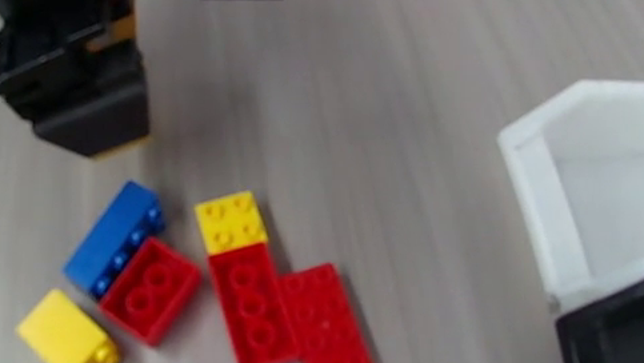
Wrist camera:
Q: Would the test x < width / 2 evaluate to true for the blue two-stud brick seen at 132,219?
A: Yes.
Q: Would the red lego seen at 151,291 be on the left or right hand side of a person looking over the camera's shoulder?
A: Left.
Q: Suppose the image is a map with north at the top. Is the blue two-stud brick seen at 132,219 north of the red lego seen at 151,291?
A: Yes.
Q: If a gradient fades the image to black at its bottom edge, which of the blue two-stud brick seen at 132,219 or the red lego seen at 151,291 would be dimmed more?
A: The red lego.
